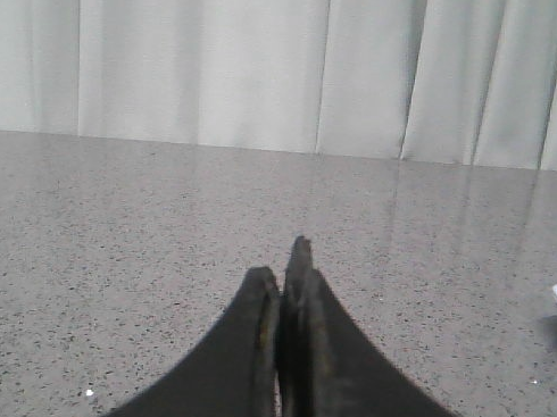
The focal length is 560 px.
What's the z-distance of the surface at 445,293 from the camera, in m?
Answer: Approximately 0.388 metres.
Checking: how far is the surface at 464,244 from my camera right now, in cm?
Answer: Its depth is about 47.8 centimetres.
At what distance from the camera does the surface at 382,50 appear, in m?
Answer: Around 0.703 metres.
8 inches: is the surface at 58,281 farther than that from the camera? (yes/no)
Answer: yes
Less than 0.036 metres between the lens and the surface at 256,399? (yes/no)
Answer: no
